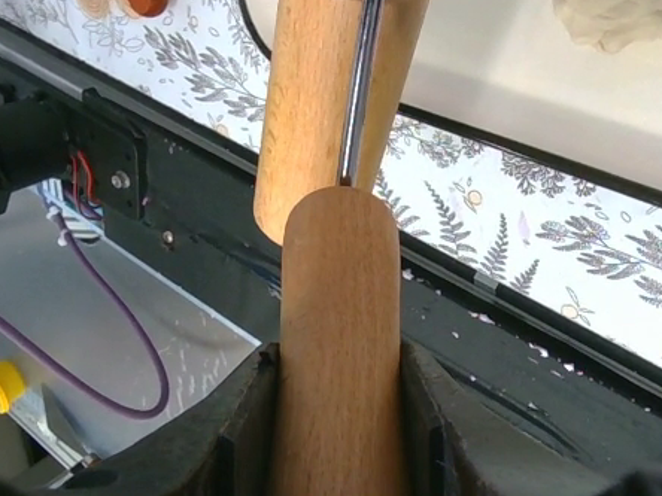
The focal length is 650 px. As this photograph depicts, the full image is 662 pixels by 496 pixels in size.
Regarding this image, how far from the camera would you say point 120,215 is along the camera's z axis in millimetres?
520

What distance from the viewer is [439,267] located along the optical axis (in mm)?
353

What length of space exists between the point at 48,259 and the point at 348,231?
56.8 centimetres

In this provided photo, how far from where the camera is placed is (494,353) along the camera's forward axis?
0.352m

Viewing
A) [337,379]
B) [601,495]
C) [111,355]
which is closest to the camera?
[601,495]

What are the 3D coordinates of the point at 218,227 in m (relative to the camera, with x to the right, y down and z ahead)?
(-0.079, -0.014, 0.454)

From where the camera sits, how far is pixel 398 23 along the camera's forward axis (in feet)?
0.555

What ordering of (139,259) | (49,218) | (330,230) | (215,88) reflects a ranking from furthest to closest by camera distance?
1. (49,218)
2. (139,259)
3. (215,88)
4. (330,230)

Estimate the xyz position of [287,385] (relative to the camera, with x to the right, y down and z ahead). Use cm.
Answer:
(-0.9, 2.7, 12.7)

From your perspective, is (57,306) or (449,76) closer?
(449,76)

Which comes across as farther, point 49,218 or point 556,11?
point 49,218

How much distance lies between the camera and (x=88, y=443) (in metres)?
0.777

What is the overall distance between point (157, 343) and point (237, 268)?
163mm

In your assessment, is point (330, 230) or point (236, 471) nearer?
point (236, 471)

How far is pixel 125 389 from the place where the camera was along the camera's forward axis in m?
0.655

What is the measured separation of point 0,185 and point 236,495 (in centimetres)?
42.5

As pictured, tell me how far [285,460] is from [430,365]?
0.033m

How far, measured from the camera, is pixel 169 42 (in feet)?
1.346

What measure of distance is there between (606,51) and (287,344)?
0.196 meters

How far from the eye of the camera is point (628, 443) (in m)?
0.322

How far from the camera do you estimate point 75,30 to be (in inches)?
18.32

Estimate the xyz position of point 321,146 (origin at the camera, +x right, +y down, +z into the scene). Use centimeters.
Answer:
(-0.3, -2.9, 18.8)

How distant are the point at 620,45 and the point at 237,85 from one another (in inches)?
8.63
